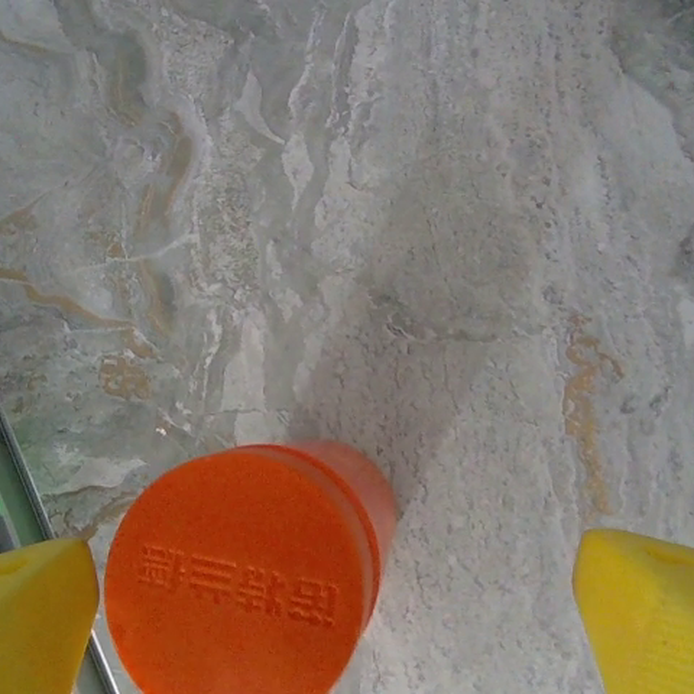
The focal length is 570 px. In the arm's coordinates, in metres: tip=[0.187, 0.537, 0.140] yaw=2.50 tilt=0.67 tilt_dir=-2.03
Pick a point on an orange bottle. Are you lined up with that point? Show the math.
Orange bottle: at (247, 557)
Where the gripper would land if it went straight down: (348, 546)
Offset right in the image ≈ -0.020 m
Offset up in the image ≈ -0.001 m
Image right, in the arm's axes = (cos(yaw), sin(yaw)) = (cos(2.50), sin(2.50)) = (-0.801, 0.598)
Image up, in the arm's axes = (-sin(yaw), cos(yaw)) = (-0.598, -0.801)
Move = offset right * image right + offset up * image up = -0.020 * (-0.801, 0.598) + (-0.001) * (-0.598, -0.801) = (0.017, -0.011) m
Target = tip + move = (0.187, 0.537) + (0.017, -0.011) = (0.204, 0.526) m
Distance to move = sqrt(0.017^2 + (-0.011)^2) = 0.02025 m
Lined up (within 0.02 m)? 0.02025 >= 0.02, so no
